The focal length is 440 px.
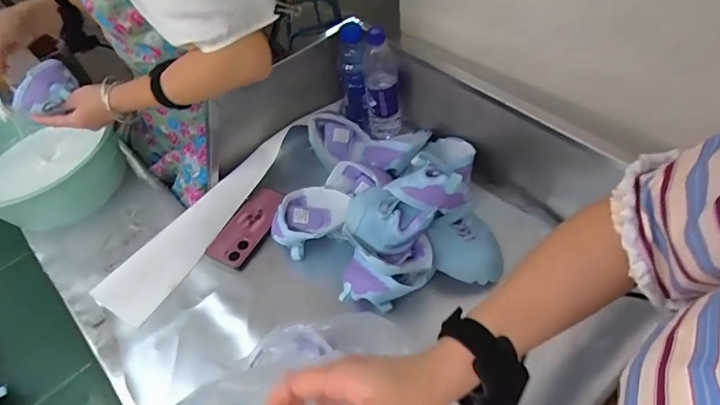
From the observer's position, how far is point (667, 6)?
532mm

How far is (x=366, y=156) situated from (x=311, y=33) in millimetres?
1516

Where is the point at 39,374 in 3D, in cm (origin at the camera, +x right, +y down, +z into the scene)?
(-57.4, 30.9, 78.8)

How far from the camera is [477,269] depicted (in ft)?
2.136

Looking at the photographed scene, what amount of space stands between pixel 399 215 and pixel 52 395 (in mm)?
596

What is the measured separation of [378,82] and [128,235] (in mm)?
546

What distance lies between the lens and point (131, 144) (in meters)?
1.005

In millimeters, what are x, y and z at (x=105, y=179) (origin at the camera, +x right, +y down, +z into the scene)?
(-524, -47, 905)

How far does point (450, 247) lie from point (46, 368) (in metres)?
0.758

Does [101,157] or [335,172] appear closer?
[335,172]

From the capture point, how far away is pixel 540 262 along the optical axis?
1.138ft

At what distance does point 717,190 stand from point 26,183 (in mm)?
1089

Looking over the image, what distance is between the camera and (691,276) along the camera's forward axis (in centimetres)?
28.9

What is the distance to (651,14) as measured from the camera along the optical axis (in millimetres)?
548

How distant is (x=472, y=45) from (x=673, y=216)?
0.507 m

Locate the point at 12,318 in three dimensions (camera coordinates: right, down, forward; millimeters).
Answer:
(-628, 209, 793)

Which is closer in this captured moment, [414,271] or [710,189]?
[710,189]

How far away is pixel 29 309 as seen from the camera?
815mm

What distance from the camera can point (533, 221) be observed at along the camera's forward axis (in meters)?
0.718

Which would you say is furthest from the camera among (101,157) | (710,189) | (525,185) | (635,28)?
(101,157)

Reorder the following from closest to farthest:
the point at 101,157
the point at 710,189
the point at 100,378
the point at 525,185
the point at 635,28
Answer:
1. the point at 710,189
2. the point at 635,28
3. the point at 100,378
4. the point at 525,185
5. the point at 101,157

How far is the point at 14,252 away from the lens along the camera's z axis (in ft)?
3.432

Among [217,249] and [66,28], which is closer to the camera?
[217,249]
